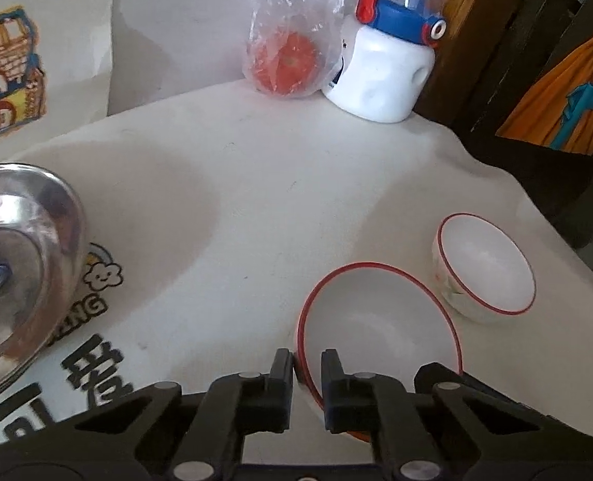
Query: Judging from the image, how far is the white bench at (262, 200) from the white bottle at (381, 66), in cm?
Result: 19.0cm.
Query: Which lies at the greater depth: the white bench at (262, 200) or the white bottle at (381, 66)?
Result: The white bottle.
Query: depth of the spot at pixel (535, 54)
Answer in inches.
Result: 21.3in.
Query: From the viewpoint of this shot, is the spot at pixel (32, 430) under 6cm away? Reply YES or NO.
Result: NO.
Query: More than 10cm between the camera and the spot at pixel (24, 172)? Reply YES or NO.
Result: YES.
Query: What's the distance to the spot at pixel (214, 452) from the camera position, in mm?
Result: 62mm.
